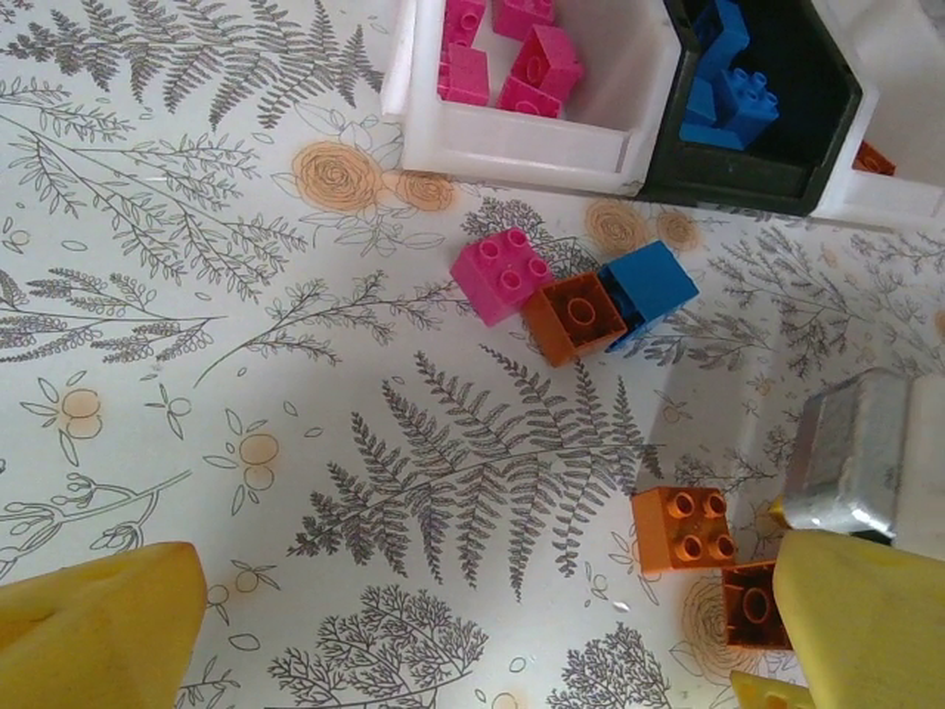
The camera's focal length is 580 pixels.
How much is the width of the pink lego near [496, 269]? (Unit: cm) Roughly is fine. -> 4 centimeters.
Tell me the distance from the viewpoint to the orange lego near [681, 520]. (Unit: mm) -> 224 millimeters.
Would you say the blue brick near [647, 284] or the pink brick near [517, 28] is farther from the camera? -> The pink brick.
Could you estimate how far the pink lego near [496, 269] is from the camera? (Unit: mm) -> 244 millimeters.
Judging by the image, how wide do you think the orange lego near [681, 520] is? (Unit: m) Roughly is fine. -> 0.04 meters.
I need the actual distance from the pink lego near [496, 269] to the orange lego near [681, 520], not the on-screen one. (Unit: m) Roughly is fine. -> 0.13 meters.
